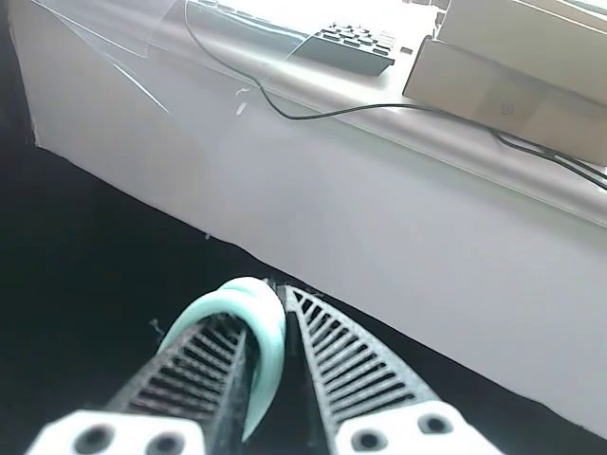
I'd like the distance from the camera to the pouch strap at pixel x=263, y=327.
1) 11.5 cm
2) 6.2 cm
1
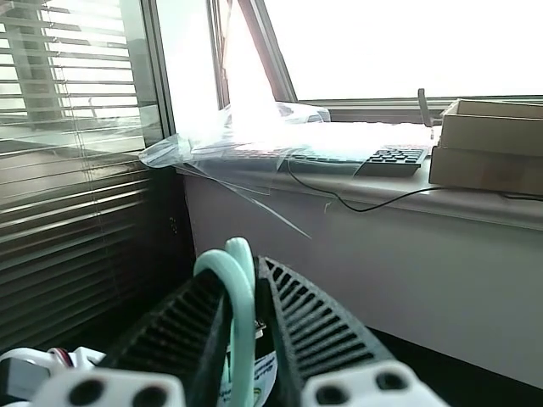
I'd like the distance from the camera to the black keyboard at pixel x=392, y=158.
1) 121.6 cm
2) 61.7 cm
2
